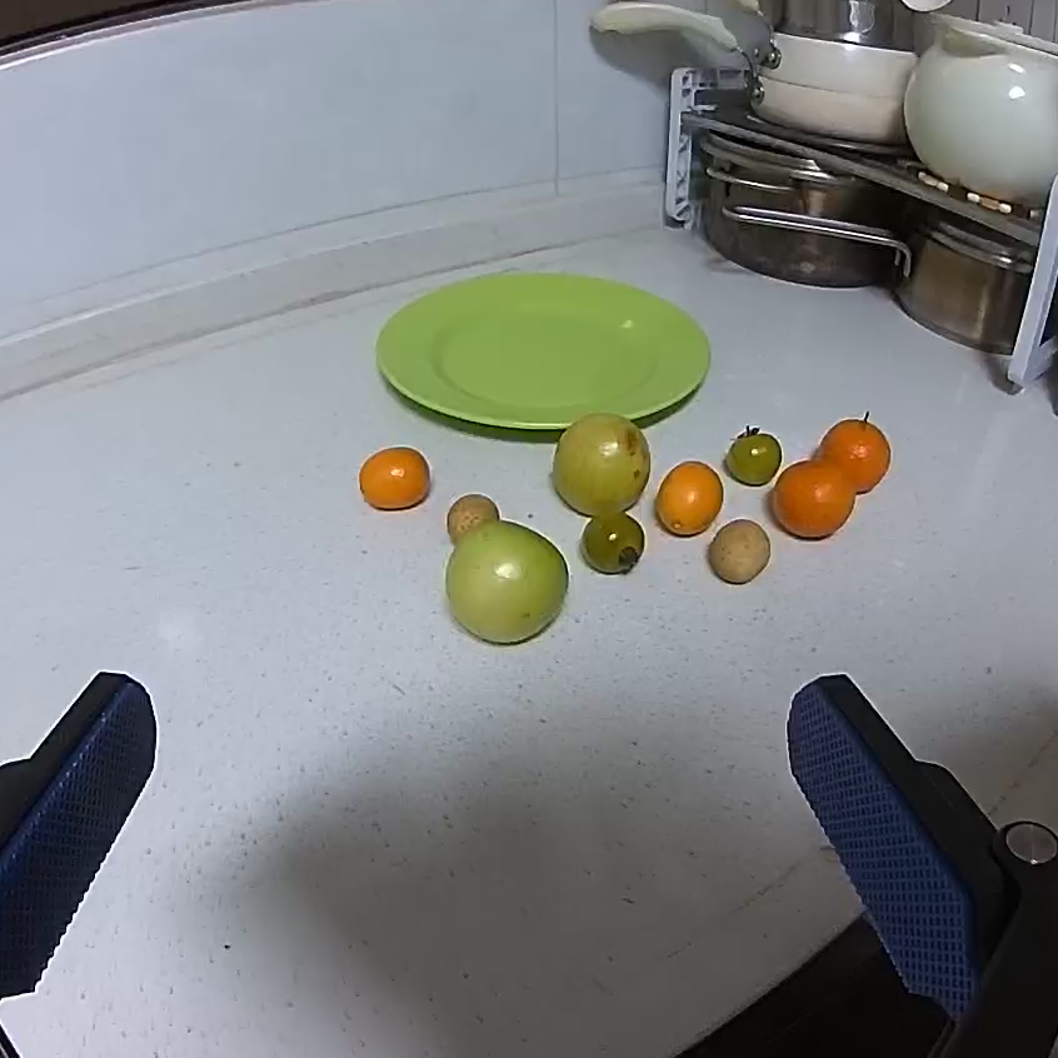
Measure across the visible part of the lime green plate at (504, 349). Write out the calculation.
Real span ≈ 21.8 cm
Edges: (377, 344), (708, 359)
Span in pixels = sqrt((708 - 377)^2 + (359 - 344)^2) = 331 px
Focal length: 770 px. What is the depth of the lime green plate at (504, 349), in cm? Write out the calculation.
Distance = focal length * real span / span in pixels = 770 * 21.8 / 331 = 50.7 cm
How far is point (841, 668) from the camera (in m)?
0.292
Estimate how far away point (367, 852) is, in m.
0.240
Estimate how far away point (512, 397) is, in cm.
47.2
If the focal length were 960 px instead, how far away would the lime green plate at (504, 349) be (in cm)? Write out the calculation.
Distance = focal length * real span / span in pixels = 960 * 21.8 / 331 = 63.2 cm
